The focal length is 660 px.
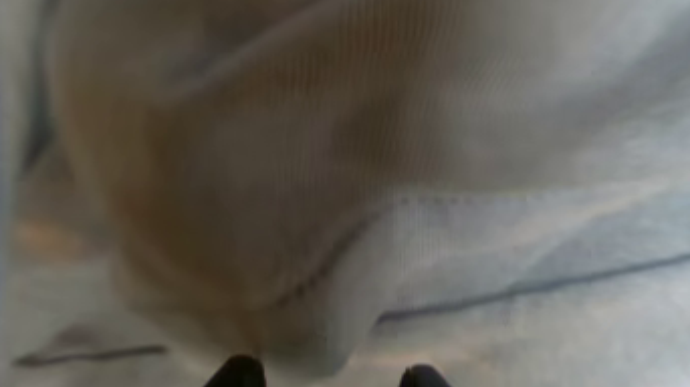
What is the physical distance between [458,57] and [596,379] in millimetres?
66

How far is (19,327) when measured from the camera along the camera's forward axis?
12.6cm

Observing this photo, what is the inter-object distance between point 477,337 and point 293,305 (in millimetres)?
34

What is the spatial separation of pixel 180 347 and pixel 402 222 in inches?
1.90

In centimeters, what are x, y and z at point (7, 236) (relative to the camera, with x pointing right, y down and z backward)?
(-6.2, 0.8, -11.9)

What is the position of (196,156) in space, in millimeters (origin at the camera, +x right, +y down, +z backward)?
(-25, -6, -109)

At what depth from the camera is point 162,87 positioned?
0.107m

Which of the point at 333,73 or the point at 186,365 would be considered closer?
the point at 333,73

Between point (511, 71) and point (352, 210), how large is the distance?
34mm

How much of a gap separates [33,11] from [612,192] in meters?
0.101

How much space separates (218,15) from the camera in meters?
0.105

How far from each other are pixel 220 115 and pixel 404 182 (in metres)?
0.032

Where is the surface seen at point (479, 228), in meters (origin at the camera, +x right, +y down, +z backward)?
(0.023, 0.006, -0.113)

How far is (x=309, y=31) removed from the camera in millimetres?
103

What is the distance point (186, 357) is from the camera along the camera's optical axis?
124 mm

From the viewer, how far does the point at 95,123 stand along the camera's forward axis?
0.109 meters

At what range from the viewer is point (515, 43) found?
101 millimetres

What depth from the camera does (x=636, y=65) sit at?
0.335 ft

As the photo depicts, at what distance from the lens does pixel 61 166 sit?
113 mm
